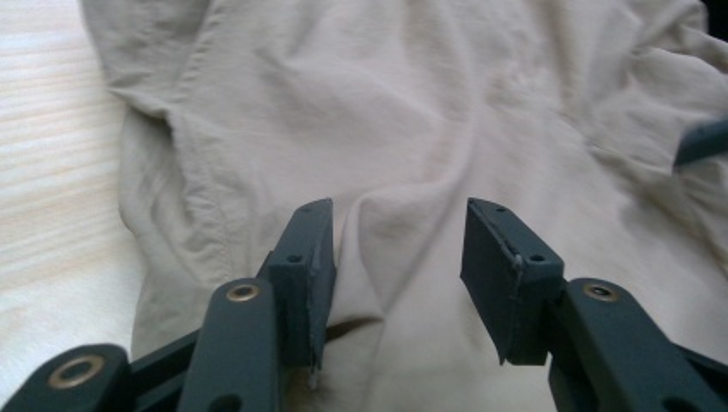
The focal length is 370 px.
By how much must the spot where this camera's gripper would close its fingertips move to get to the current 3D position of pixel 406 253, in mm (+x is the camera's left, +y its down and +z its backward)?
(-7, 13, -40)

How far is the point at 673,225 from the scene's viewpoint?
220mm

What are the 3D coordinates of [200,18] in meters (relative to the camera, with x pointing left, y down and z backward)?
(0.078, -0.090, -0.177)

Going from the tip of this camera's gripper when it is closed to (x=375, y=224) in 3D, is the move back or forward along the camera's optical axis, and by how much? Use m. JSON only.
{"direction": "forward", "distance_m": 0.041}

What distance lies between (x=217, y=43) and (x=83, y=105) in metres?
0.063

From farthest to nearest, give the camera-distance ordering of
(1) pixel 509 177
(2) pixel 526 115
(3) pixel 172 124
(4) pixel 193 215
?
(2) pixel 526 115 → (1) pixel 509 177 → (3) pixel 172 124 → (4) pixel 193 215

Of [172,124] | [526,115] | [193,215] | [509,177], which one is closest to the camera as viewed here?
[193,215]

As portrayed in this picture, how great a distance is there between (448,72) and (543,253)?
0.171 m

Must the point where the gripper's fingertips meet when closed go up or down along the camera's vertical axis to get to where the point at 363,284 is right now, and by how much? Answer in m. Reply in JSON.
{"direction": "down", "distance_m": 0.020}

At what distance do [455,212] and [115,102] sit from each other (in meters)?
0.158

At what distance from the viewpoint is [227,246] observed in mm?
116

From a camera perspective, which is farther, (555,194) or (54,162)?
(555,194)

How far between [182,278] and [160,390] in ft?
0.146

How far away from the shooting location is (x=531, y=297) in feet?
0.240

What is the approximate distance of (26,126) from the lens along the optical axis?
0.460 feet

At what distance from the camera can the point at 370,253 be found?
0.478ft

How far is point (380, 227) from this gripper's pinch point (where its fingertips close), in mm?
41

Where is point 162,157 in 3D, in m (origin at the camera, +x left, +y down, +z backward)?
(0.076, -0.018, -0.140)

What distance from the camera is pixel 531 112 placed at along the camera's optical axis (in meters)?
0.233

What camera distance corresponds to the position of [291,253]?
0.253 ft

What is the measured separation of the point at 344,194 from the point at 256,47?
0.282 feet

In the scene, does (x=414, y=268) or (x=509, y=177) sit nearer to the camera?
(x=414, y=268)

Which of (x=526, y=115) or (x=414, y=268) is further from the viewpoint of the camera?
(x=526, y=115)

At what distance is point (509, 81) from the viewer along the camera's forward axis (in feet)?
0.789

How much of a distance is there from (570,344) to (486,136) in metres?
0.162

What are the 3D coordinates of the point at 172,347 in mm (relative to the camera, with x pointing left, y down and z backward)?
(33, 25, -65)

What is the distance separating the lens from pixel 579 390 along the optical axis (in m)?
0.062
